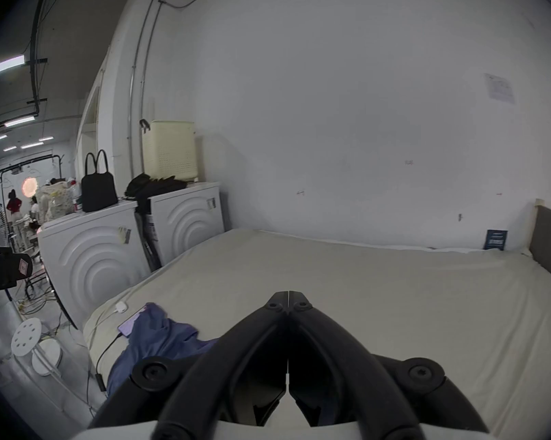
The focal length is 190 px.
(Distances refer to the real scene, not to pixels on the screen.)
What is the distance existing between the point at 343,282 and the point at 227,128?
1331mm

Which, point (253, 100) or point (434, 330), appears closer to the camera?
point (434, 330)

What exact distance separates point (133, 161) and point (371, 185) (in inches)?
78.38

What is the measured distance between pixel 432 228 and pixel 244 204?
129.3 centimetres

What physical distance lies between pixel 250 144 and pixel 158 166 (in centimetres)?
67.0

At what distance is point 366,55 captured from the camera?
0.75 m

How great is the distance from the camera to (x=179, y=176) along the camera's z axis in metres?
1.33

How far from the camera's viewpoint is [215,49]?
4.019 feet

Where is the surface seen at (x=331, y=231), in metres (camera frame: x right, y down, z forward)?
(0.346, 0.076, 1.172)

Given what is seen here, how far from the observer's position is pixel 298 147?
1.14 m

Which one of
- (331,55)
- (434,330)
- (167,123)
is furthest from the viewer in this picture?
(167,123)

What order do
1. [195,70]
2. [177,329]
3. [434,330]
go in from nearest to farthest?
[434,330] → [177,329] → [195,70]

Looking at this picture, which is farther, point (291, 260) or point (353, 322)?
point (291, 260)

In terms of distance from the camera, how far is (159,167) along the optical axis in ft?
3.85

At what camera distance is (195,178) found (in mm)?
1466

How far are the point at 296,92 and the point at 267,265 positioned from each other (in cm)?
102.8

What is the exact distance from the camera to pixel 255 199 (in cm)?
141.0

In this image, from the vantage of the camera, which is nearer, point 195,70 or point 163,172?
point 163,172

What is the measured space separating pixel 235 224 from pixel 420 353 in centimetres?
147.7

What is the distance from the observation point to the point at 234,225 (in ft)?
5.24

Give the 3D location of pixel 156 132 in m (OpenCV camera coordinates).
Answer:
(-0.834, -0.593, 1.099)

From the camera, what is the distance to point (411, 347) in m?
0.34

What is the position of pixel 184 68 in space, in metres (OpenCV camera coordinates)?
(-0.979, -1.536, 1.452)
